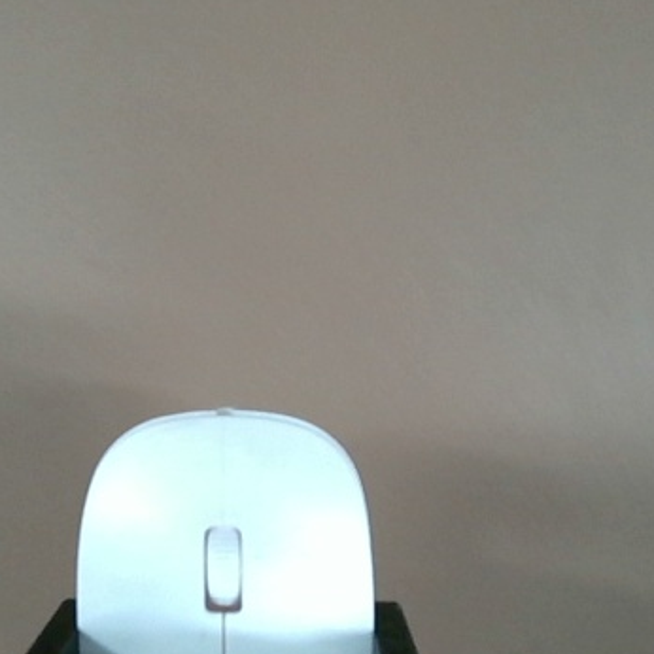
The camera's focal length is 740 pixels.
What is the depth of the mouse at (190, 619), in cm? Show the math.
Actual size ~ 5.6 cm
Edges: (78, 619), (373, 619)
Size in pixels = 373 - 78 = 295 px
Depth = focal length * actual size / size in pixels = 740 * 5.6 / 295 = 14.0 cm
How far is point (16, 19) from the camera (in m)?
0.249
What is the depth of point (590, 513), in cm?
26.0
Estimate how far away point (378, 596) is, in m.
0.263
